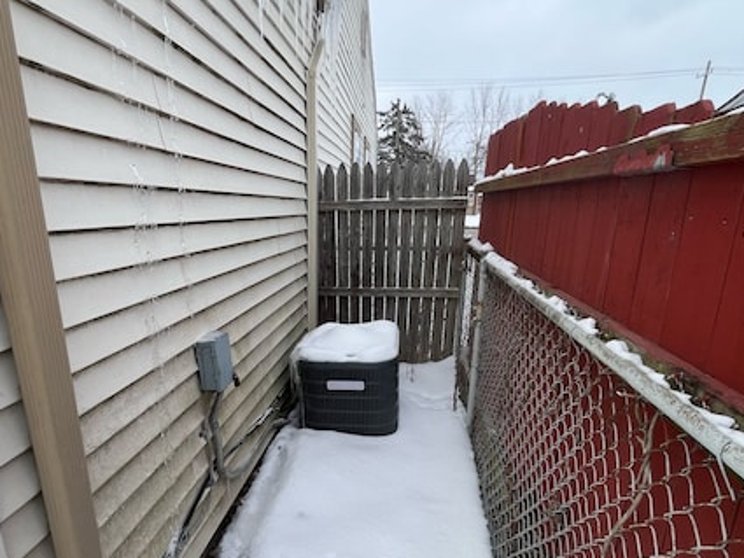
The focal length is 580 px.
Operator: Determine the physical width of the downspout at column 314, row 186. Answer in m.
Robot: 0.08
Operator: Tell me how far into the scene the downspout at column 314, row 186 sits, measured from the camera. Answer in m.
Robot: 4.42
